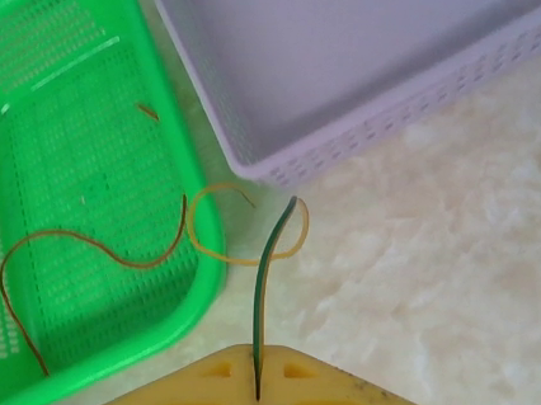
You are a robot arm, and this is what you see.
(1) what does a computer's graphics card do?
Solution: it handles the work of drawing images and video so they can be shown on a screen.
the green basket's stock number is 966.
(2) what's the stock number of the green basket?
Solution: the green basket's stock number is 966.
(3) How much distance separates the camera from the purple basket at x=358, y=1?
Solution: Approx. 17.4 inches.
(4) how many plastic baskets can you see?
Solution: two baskets
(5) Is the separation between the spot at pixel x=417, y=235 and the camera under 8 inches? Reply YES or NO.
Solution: NO.
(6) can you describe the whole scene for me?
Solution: a green plastic basket sits on the left with a long reddish-brown strand and a short piece in it, and a light purple basket that looks empty is at the top. at the bottom, a yellow gripper holds a bendy green and yellow strand that curls over towards the green basket. it's all on a pale, mottled surface.
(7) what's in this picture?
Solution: a yellow gripper is holding a thin green and yellow wire-like strand over a pale surface, near a green basket and a light purple one.
